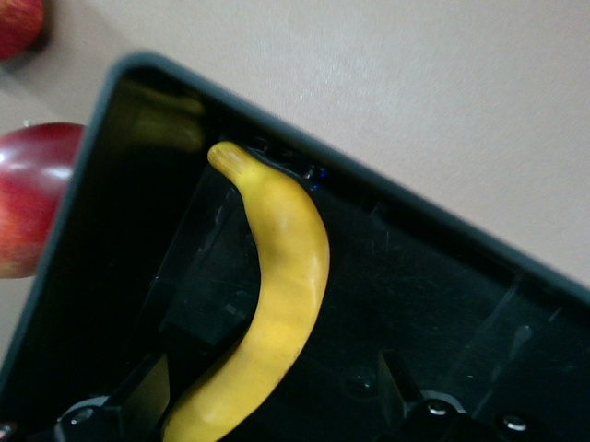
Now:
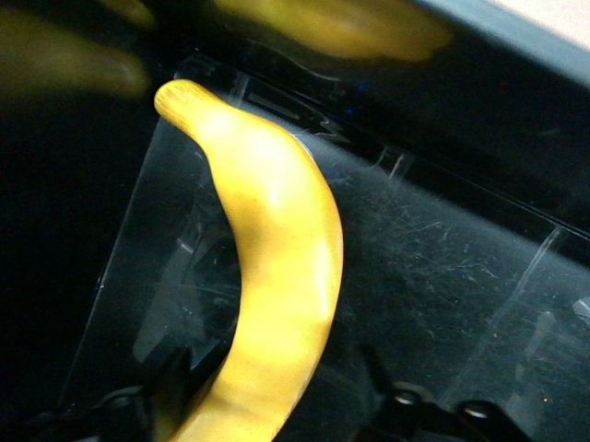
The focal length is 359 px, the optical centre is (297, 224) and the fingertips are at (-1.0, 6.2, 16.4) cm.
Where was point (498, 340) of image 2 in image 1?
[437, 331]
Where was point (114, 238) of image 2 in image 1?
[169, 244]
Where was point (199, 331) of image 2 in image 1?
[225, 313]
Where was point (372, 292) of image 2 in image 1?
[349, 292]
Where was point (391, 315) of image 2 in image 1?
[362, 309]
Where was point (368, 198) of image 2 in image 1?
[348, 227]
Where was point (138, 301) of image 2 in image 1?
[182, 289]
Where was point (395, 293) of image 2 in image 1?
[366, 294]
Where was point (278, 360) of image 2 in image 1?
[281, 332]
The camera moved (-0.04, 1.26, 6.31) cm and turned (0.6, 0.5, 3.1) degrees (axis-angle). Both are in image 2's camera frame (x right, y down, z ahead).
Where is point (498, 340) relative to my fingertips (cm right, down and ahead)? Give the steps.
Match in image 1: (437, 331)
Lens distortion: small
Without the rotation = (437, 331) rotated by (-0.6, -0.5, -3.1) degrees = (439, 327)
Parallax in x = 439 - 498 = -59 px
Pixels from centre = 439 - 297 = 142 px
Depth = (focal length * move right - pixels from centre * move ahead) / parallax = (359 * (-0.04) - 142 * 6.31) / (-59) = (-14.36 - 896.02) / (-59) = -910.38 / (-59) = 15.4 cm
Right of the camera = (x - centre x) * depth / focal length = (498 - 297) * 15.4 / 359 = 8.6 cm
Down from the camera = (y - centre y) * depth / focal length = (340 - 224) * 15.4 / 359 = 5.0 cm
Offset = (right, down, depth) - fingertips = (8.6, 5.0, 15.4) - (-1.0, 6.2, 16.4) = (9.6, -1.2, -1.0) cm
Would the fingertips close on that exact spot? no
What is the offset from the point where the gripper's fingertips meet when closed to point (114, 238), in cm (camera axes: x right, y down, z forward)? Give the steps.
Match in image 1: (169, 244)
Lens distortion: small
Without the rotation = (169, 244) rotated by (-0.6, -0.5, -3.1) degrees = (167, 255)
Parallax in x = 167 - 114 = 53 px
Pixels from centre = 167 - 297 = -130 px
Depth = (focal length * move right - pixels from centre * move ahead) / parallax = (359 * (-0.04) - (-130) * 6.31) / 53 = (-14.36 - (-820.3)) / 53 = 805.94 / 53 = 15.2 cm
Right of the camera = (x - centre x) * depth / focal length = (114 - 297) * 15.2 / 359 = -7.7 cm
Down from the camera = (y - centre y) * depth / focal length = (238 - 224) * 15.2 / 359 = 0.6 cm
Offset = (right, down, depth) - fingertips = (-7.7, 0.6, 15.2) - (-1.0, 6.2, 16.4) = (-6.7, -5.6, -1.2) cm
Would the fingertips close on that exact spot? no
